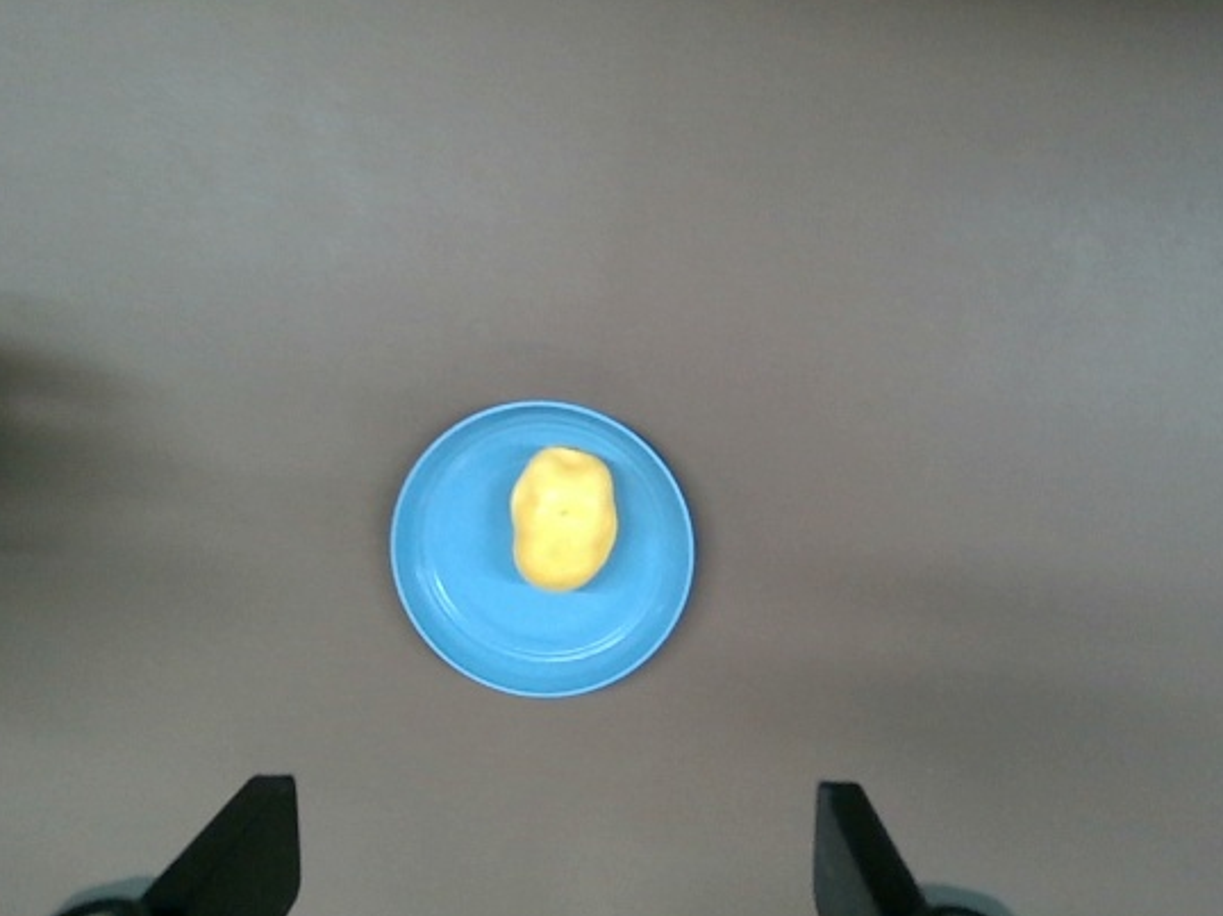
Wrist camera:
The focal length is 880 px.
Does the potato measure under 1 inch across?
No
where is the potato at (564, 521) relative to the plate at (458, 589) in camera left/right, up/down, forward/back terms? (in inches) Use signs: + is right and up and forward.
3.0, 1.9, -2.3
